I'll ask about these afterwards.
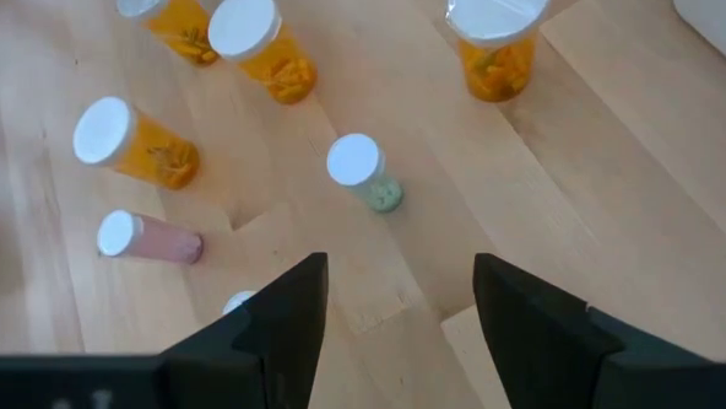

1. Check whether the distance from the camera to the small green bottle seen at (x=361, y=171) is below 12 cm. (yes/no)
No.
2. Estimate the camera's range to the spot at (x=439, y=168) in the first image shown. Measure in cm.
Around 23.8 cm.
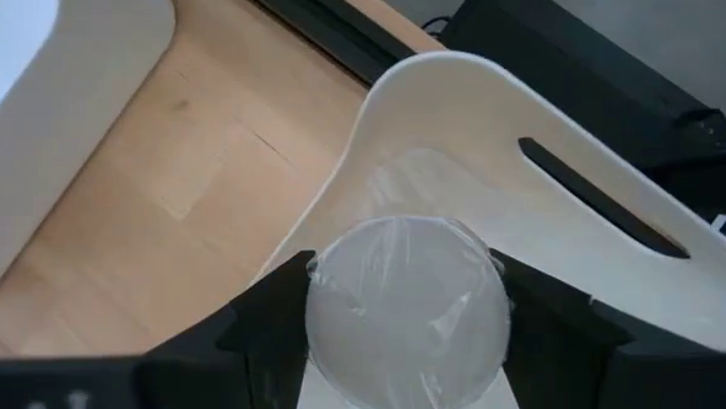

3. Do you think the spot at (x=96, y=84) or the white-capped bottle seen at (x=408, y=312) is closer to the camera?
The white-capped bottle seen at (x=408, y=312).
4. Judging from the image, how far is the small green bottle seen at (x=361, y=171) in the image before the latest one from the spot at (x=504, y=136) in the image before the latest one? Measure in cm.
Around 9.8 cm.
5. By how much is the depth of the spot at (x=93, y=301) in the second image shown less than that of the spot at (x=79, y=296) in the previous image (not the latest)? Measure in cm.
11.7 cm.
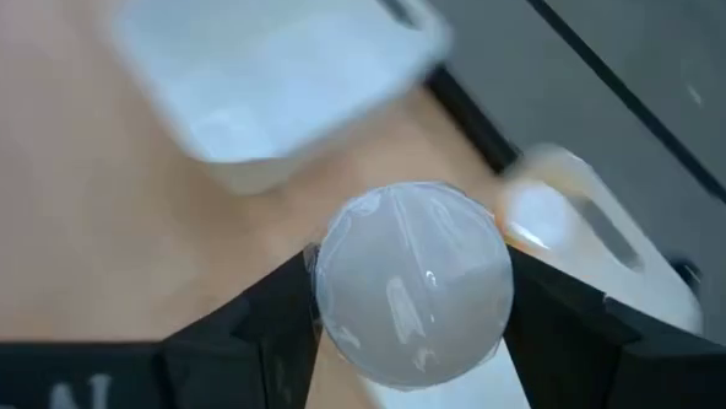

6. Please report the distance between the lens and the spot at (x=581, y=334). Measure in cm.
Around 6.5 cm.
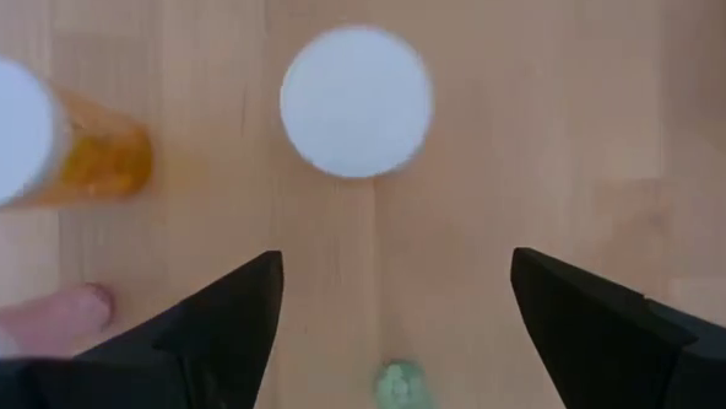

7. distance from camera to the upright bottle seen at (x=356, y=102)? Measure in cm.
Around 11.5 cm.
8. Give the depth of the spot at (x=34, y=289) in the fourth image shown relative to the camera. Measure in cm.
Around 17.4 cm.
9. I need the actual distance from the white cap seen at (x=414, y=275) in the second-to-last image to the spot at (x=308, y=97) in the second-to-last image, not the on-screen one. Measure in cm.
Around 28.3 cm.
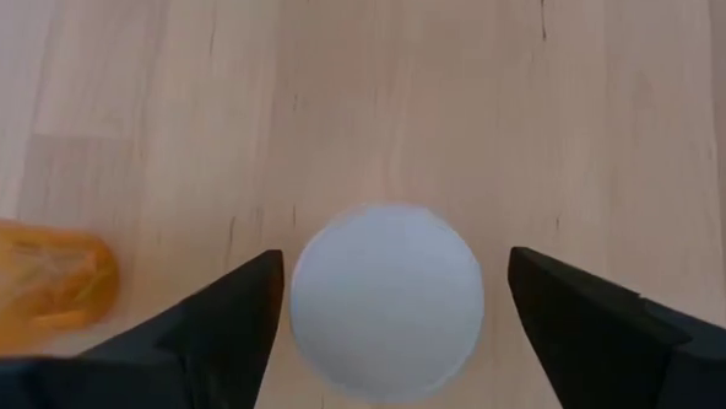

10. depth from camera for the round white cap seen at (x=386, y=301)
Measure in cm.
Around 8.5 cm.
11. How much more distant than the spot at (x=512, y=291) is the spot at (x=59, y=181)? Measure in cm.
Around 4.8 cm.
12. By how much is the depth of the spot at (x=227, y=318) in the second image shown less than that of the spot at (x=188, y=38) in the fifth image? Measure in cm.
9.5 cm.
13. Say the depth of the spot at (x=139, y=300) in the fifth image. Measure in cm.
Around 15.0 cm.
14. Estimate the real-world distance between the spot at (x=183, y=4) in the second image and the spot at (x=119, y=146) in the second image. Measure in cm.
Around 7.3 cm.
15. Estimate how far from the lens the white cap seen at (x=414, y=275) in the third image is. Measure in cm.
Around 8.1 cm.
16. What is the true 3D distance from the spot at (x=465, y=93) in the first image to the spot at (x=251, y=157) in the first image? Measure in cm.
Around 15.2 cm.
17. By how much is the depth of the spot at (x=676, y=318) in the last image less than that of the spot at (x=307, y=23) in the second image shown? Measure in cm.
9.6 cm.
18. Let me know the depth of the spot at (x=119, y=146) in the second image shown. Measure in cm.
Around 18.3 cm.
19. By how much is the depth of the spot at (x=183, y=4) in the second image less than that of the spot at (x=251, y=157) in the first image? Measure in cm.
9.9 cm.
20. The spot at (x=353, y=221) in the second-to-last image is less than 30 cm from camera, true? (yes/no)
Yes.
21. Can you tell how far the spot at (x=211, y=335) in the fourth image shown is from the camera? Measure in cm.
Around 6.5 cm.
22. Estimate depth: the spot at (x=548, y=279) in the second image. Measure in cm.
Around 8.7 cm.
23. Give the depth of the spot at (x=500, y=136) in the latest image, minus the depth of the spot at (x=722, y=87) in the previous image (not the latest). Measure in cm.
-2.6 cm.
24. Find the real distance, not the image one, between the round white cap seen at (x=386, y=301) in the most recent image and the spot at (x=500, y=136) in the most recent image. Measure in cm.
Around 10.4 cm.
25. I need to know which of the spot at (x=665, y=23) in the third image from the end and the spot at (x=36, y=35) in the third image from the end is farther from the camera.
The spot at (x=665, y=23) in the third image from the end.
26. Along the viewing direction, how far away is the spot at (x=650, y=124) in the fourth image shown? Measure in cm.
Around 18.6 cm.
